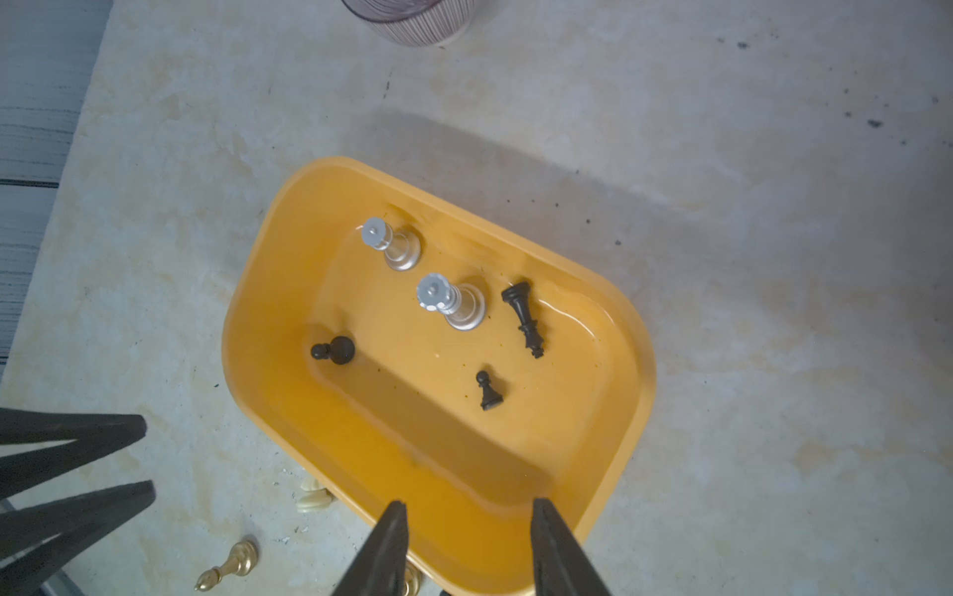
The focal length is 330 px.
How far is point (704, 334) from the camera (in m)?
0.197
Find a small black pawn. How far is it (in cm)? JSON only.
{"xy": [339, 350], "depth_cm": 25.4}
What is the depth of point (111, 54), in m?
0.391
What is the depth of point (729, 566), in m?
0.187
